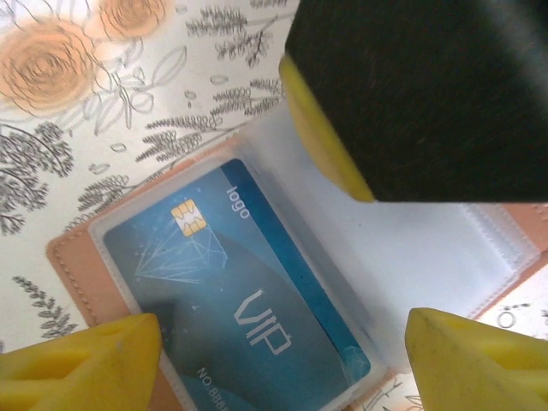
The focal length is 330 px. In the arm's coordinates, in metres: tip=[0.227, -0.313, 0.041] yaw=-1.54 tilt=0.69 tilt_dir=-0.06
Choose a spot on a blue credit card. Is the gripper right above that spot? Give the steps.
Blue credit card: at (258, 340)
Where the gripper would land: (279, 321)
Offset right in the image ≈ -0.007 m
Offset up in the image ≈ -0.005 m
Image right, in the arm's axes = (cos(yaw), sin(yaw)) = (cos(-1.54), sin(-1.54)) = (0.031, -1.000)
Image up, in the arm's axes = (-sin(yaw), cos(yaw)) = (1.000, 0.031)
Move = offset right × image right + offset up × image up = -0.007 × (0.031, -1.000) + (-0.005) × (1.000, 0.031) = (-0.005, 0.007) m
New position = tip + move = (0.227, -0.313) + (-0.005, 0.007) = (0.222, -0.306) m
Length of the move = √((-0.005)² + 0.007²) = 0.009 m
Lined up (within 0.02 m)? 0.009 < 0.02, so yes
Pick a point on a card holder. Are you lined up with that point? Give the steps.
Card holder: at (74, 257)
Where the gripper would land: (279, 321)
Offset right in the image ≈ -0.072 m
Offset up in the image ≈ 0.022 m
Image right, in the arm's axes = (cos(yaw), sin(yaw)) = (cos(-1.54), sin(-1.54)) = (0.031, -1.000)
Image up, in the arm's axes = (-sin(yaw), cos(yaw)) = (1.000, 0.031)
Move = offset right × image right + offset up × image up = -0.072 × (0.031, -1.000) + 0.022 × (1.000, 0.031) = (0.020, 0.073) m
New position = tip + move = (0.227, -0.313) + (0.020, 0.073) = (0.247, -0.240) m
Length of the move = √(0.020² + 0.073²) = 0.076 m
Lined up (within 0.02 m)? 0.076 ≥ 0.02, so no
